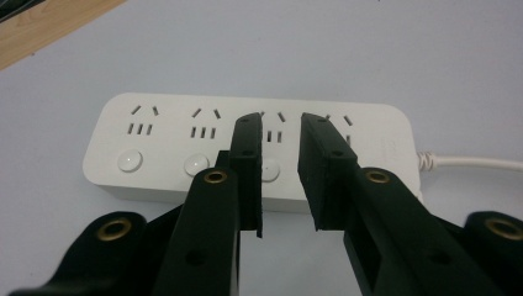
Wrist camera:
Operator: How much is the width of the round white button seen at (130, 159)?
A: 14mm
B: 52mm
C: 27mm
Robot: A
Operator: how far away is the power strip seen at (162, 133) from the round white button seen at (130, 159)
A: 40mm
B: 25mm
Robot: B
